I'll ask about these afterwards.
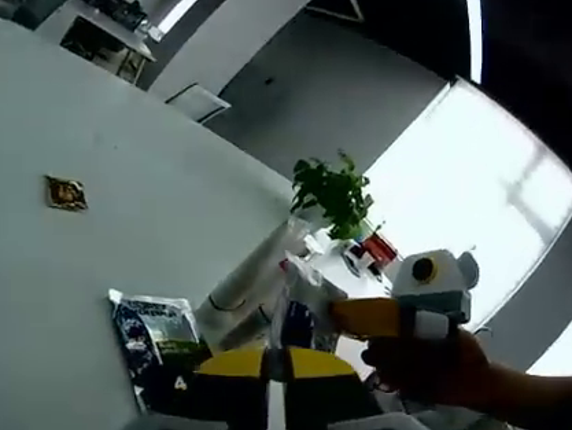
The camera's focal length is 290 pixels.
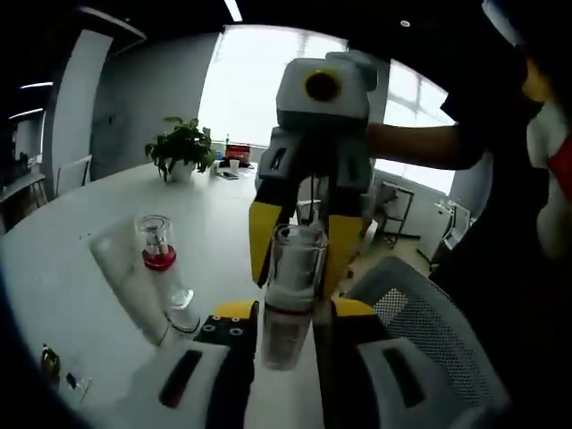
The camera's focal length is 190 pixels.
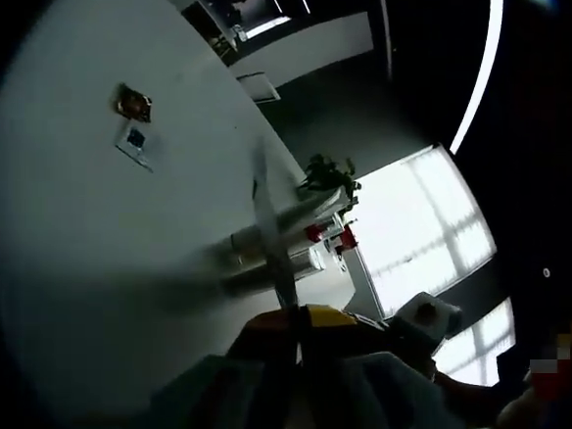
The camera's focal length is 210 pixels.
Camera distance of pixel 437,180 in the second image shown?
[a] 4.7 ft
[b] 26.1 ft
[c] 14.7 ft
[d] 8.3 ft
[d]

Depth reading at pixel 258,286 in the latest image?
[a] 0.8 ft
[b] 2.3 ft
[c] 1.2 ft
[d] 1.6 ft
[a]

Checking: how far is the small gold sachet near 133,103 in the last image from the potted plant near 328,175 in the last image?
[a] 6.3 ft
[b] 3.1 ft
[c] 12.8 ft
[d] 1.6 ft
[b]

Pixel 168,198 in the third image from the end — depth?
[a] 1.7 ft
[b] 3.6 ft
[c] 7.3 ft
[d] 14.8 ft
[a]

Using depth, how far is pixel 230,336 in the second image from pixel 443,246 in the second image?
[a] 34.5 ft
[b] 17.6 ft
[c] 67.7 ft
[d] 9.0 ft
[d]

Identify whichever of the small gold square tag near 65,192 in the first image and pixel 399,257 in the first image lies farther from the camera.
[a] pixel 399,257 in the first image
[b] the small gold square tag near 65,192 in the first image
[a]

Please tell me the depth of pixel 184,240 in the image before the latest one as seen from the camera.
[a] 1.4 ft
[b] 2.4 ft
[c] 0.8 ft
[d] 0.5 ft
[a]

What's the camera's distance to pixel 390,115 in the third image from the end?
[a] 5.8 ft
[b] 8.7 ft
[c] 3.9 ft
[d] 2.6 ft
[b]

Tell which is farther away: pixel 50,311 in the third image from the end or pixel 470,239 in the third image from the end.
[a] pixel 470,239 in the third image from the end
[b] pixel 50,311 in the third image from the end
[a]

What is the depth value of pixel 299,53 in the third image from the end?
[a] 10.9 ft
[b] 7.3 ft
[a]

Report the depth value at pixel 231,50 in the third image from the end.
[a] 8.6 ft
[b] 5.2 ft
[a]

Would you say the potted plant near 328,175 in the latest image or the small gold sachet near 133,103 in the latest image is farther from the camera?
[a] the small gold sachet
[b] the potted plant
[b]

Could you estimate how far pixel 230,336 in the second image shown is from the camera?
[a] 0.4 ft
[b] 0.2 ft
[b]

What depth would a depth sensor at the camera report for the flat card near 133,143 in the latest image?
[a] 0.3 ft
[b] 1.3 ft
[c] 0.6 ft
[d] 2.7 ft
[c]

